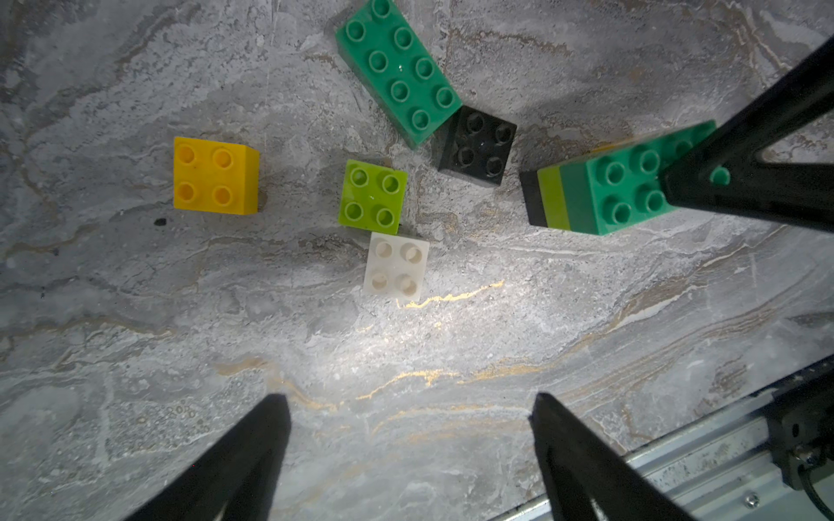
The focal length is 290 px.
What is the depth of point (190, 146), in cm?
13.4
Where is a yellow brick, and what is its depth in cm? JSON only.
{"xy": [215, 169], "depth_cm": 14.0}
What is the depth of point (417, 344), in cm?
18.6
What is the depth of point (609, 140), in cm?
18.3
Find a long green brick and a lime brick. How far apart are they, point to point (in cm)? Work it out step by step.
Long green brick: at (383, 51), depth ≈ 14.3 cm
Lime brick: at (375, 185), depth ≈ 15.1 cm
Difference across the image ≈ 6.0 cm
Depth difference = 15.1 - 14.3 = 0.8 cm
Total distance = √(difference across the image² + depth difference²) = √(6.0² + 0.8²) = 6.1 cm
